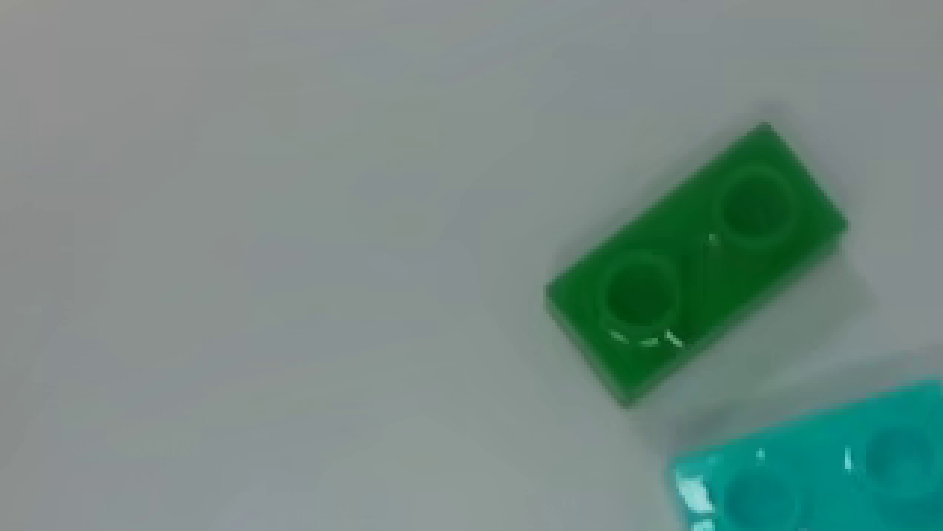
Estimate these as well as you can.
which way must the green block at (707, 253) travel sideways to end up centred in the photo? left
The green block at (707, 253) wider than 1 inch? no
